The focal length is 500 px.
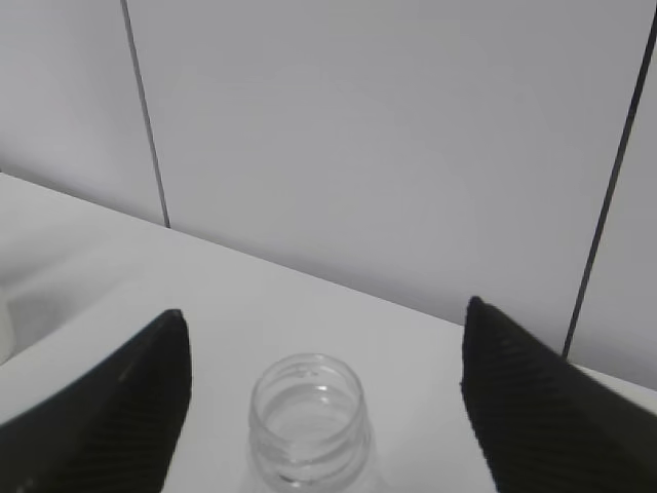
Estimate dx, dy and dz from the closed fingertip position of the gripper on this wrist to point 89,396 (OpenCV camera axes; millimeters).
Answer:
(-37, 1, -40)

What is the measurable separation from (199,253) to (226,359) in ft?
0.535

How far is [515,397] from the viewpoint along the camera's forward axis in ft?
0.302

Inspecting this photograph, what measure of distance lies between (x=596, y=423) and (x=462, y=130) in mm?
317

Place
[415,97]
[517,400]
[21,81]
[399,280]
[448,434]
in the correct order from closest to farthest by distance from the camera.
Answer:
[517,400], [448,434], [415,97], [399,280], [21,81]

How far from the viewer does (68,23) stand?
0.520 m

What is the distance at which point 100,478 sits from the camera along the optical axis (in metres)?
0.075

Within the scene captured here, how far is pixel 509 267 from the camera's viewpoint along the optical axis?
0.402m

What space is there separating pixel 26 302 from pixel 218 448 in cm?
25.2

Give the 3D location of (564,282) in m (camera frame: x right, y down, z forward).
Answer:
(0.177, 0.041, 0.385)

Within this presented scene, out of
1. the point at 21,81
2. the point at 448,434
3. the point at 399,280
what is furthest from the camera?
the point at 21,81

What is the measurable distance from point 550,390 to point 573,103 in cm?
29.0

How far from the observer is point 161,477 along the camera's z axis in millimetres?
102

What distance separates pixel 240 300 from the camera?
0.445 meters

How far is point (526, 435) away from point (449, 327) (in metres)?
0.329

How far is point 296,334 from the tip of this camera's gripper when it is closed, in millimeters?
290

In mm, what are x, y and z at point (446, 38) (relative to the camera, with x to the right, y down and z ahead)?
(78, -129, 343)

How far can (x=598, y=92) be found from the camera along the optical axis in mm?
314

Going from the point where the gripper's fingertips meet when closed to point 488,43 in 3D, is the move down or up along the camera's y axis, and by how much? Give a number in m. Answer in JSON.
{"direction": "up", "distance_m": 0.146}

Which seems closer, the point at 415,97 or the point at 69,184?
the point at 415,97

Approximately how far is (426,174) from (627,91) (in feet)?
0.475

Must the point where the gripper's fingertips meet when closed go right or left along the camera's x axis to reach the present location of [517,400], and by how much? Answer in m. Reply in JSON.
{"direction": "right", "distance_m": 0.035}

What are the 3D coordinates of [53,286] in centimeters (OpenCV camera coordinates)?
(-25.7, 5.3, 47.1)

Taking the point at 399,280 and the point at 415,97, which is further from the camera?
the point at 399,280

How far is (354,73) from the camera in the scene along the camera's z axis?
38.8 centimetres

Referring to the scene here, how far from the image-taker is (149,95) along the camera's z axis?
1.689 feet
